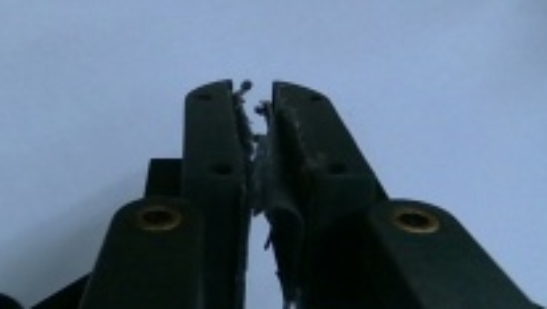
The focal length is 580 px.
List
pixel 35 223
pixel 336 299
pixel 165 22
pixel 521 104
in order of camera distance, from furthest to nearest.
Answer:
pixel 521 104
pixel 165 22
pixel 35 223
pixel 336 299

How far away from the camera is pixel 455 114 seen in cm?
21.8

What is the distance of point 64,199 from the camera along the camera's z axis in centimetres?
15.1

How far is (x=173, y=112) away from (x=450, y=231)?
118 millimetres

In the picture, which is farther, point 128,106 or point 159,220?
point 128,106

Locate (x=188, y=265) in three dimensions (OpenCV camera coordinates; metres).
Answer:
(-0.009, 0.012, 0.064)

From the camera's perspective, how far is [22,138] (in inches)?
6.13

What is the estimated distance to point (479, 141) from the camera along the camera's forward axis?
0.705ft

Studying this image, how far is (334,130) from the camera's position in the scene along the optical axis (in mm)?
91

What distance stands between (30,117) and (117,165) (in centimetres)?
2.9

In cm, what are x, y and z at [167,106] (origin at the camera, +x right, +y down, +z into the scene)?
(-3.4, -1.5, 17.8)

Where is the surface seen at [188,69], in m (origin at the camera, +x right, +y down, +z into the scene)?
(-0.029, -0.028, 0.189)

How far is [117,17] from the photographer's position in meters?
0.191

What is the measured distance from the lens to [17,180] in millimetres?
149

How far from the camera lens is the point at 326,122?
93 millimetres

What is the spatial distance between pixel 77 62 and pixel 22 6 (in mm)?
30

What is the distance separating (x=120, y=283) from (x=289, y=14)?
6.86 inches

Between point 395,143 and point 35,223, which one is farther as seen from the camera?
point 395,143

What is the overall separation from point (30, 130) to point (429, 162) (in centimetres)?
12.9

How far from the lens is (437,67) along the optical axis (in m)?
0.230

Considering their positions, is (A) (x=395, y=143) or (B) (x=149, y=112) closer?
(B) (x=149, y=112)

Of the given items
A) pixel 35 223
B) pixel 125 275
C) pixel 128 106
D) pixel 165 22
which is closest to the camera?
pixel 125 275

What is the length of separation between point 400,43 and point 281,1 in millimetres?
50
